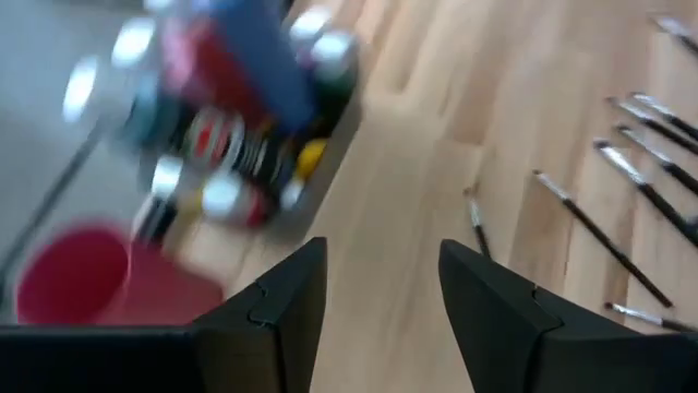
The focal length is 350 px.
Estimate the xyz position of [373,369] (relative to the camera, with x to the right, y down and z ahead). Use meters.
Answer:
(0.018, 0.136, 0.281)

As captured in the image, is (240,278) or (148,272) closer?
(148,272)

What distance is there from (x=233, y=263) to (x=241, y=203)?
109 mm

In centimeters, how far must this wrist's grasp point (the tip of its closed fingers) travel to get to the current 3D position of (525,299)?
4.8

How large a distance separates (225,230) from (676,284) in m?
0.39

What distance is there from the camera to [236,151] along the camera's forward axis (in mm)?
252

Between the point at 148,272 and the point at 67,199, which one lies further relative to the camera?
the point at 67,199

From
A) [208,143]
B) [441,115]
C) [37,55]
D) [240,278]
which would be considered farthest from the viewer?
[37,55]

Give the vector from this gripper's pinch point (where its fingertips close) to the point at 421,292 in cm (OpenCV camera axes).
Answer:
(4.9, 5.9, 18.8)

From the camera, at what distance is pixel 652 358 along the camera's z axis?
0.126ft

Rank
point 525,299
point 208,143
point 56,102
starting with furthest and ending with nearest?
1. point 56,102
2. point 208,143
3. point 525,299

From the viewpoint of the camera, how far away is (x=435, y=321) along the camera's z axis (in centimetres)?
28.7

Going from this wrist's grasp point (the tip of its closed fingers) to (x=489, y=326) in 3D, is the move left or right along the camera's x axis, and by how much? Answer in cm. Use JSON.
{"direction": "right", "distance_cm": 1.9}

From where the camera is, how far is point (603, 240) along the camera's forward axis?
287 millimetres

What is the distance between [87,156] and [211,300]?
166.4cm

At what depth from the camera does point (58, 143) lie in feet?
5.30

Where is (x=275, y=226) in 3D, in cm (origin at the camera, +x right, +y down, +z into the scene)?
(-6.7, 2.4, 31.1)

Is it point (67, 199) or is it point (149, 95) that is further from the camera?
point (67, 199)

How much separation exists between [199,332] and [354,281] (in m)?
0.28

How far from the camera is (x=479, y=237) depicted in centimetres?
30.5

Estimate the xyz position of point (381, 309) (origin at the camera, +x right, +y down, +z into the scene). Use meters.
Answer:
(0.025, 0.093, 0.298)

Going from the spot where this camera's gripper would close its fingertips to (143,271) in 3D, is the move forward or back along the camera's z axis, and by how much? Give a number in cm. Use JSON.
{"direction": "forward", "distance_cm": 10.5}

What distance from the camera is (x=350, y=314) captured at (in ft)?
0.98

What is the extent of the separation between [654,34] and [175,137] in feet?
1.50

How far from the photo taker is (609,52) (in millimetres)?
357

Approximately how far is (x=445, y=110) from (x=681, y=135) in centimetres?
20.5

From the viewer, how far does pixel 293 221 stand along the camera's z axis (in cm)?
31.5
